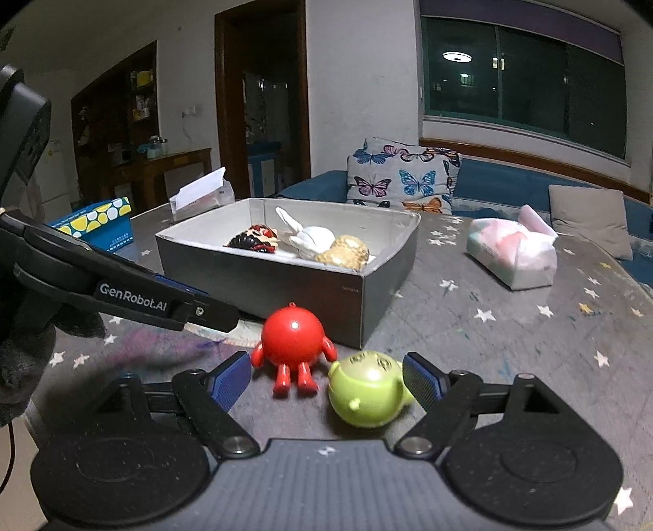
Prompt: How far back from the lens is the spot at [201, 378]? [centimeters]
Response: roughly 9.1 centimeters

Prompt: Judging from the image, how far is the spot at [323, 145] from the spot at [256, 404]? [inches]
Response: roughly 85.2 inches

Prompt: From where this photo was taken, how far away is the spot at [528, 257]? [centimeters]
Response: roughly 30.7 centimeters

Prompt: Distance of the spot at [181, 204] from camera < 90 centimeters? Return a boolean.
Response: true

